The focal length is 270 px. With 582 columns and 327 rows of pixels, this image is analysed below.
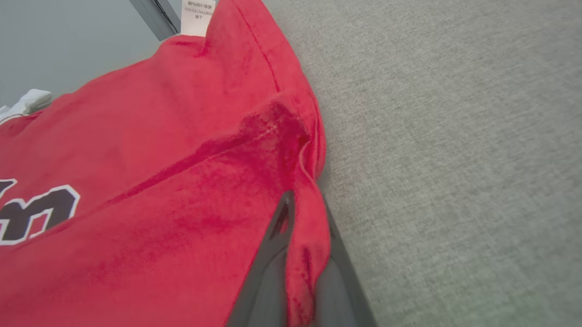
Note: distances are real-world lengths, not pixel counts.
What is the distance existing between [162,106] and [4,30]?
0.63m

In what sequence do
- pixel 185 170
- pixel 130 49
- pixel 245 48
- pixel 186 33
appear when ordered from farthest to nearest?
pixel 130 49, pixel 186 33, pixel 245 48, pixel 185 170

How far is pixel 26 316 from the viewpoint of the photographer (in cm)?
10.4

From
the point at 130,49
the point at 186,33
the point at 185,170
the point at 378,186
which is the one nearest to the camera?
the point at 378,186

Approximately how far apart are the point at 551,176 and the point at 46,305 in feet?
0.63

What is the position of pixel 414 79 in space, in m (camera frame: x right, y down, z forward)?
(0.058, -0.039, 0.126)

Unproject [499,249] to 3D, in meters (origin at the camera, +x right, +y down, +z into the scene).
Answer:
(0.062, 0.026, 0.077)

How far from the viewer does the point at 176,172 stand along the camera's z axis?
0.403 feet

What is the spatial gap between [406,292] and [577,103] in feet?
0.32

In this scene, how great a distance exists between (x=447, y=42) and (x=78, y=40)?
2.273 ft

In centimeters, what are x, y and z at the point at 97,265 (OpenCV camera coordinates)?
(-7.8, 4.1, 10.7)

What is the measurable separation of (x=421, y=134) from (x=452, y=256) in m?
0.05

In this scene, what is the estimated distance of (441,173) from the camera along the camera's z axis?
95 mm

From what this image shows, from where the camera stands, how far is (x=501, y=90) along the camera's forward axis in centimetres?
10.9

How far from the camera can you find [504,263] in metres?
0.07

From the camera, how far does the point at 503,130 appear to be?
99mm

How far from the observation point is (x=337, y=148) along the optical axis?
11.5cm

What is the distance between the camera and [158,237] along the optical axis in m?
0.11

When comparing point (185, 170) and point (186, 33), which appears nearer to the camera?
point (185, 170)

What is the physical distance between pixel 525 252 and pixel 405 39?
0.12m

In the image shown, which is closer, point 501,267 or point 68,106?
point 501,267

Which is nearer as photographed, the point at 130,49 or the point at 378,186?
the point at 378,186

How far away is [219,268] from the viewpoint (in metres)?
0.10
